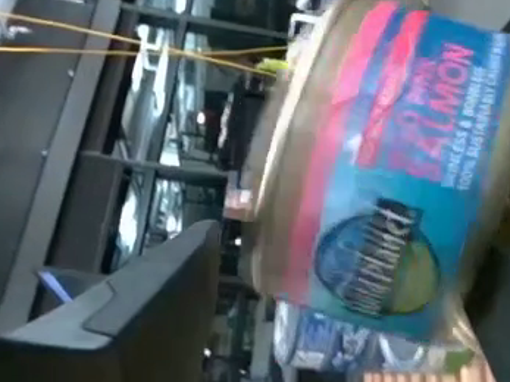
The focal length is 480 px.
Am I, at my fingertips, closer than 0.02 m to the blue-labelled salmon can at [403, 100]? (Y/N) N
